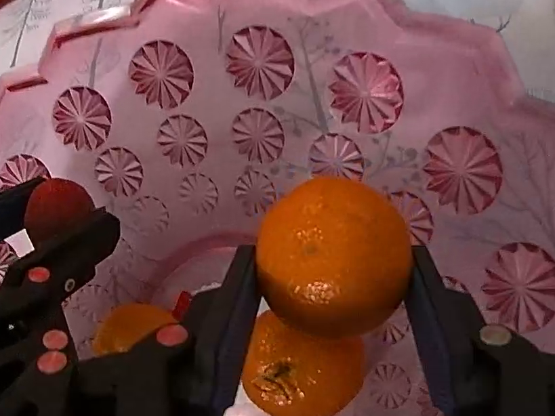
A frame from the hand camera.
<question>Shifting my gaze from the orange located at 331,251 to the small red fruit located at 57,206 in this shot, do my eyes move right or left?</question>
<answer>Left</answer>
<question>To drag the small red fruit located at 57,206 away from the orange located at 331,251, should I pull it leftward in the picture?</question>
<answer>Yes</answer>
